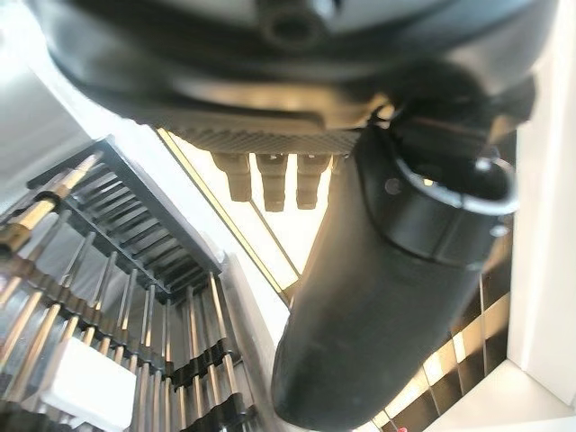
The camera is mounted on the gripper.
> Taking depth into account, what's the distance between point [387, 326] and point [342, 377] (cm)? Leave out the unit.
2.6
> Tell me the distance from the camera to point [368, 398]. Report lengths in cm. Leave out the unit.
8.9
> What's the camera depth reading for point [185, 139] (cm)? Leave out the unit.
7.1
> When you look at this photo, can you tell me which of the two, point [342, 377] or point [364, 218], is positioned farther away from the camera that took it?
point [342, 377]
> Estimate the camera's range to point [400, 386]. Report lengths in cm. Leave out the unit.
8.7
> Work out how far point [400, 386] is from point [364, 218]. Report lengths in cm. Leave out the unit.
6.1
